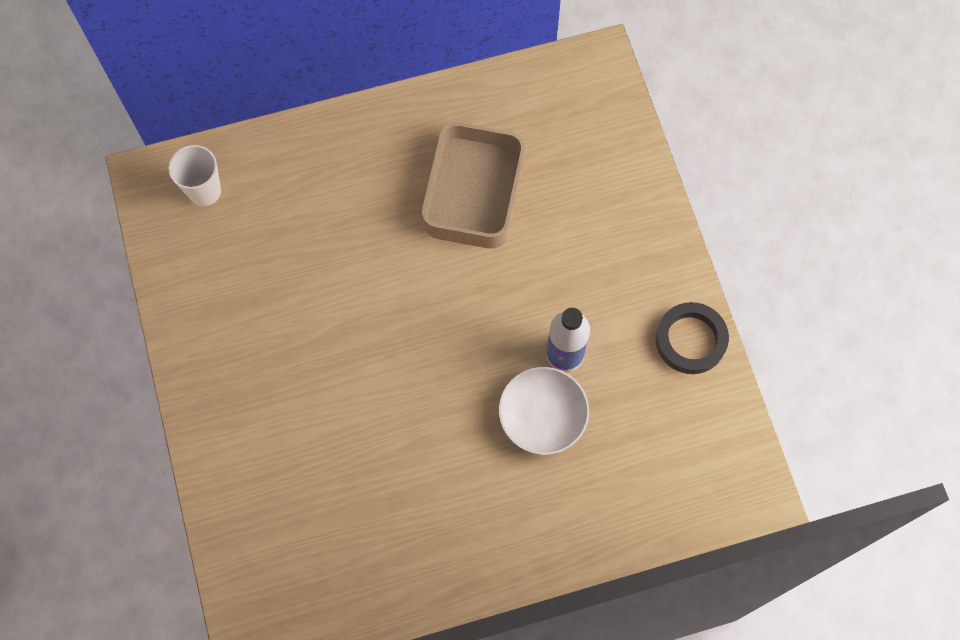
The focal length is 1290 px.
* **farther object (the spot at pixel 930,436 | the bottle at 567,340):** spot at pixel 930,436
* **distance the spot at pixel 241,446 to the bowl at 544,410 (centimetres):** 46
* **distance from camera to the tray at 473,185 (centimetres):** 209
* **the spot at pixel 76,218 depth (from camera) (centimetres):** 293
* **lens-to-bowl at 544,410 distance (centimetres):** 197
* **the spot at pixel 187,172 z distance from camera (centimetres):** 207
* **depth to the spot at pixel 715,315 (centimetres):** 200
